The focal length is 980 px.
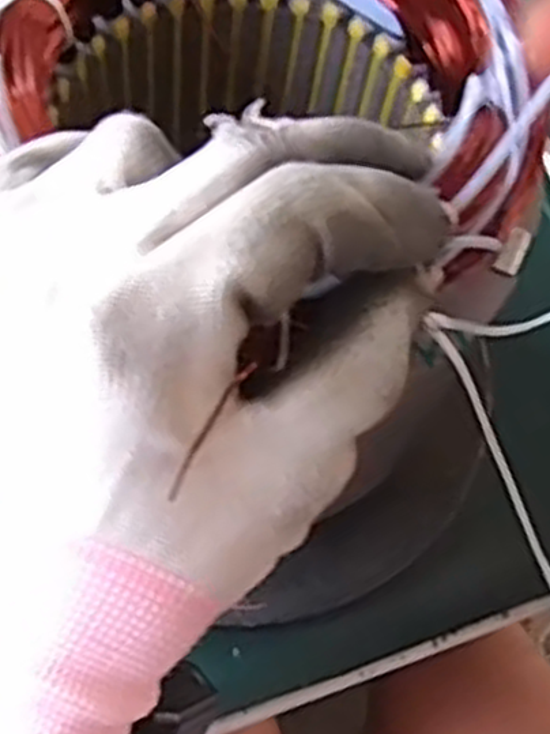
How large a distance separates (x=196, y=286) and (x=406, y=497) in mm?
200

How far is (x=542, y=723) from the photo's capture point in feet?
1.890

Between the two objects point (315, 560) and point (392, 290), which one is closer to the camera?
point (392, 290)

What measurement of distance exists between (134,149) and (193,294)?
0.042 metres

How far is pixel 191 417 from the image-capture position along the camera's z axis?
186 millimetres

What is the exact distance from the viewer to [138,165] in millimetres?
202

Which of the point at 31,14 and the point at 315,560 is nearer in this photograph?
the point at 31,14

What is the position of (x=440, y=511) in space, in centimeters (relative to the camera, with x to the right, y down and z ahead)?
(5.8, 5.2, 36.0)

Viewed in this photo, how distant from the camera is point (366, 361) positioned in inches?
8.08

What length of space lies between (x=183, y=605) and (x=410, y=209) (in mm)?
91

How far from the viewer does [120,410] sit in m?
0.180

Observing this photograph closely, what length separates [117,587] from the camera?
0.617ft

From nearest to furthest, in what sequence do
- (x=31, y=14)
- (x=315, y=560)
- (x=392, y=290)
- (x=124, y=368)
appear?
(x=124, y=368), (x=392, y=290), (x=31, y=14), (x=315, y=560)

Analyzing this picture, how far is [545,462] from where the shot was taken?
1.331 feet

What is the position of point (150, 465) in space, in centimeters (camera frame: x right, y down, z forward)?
(-2.4, 1.9, 18.3)

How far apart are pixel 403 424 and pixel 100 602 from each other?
188 millimetres

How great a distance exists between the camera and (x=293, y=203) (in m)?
0.183

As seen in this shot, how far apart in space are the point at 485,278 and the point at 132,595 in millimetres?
127

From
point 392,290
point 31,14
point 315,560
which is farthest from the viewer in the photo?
point 315,560

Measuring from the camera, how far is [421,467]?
1.175ft

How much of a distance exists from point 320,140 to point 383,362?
1.85 inches

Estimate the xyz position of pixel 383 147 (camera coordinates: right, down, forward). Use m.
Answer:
(0.022, -0.046, 0.216)
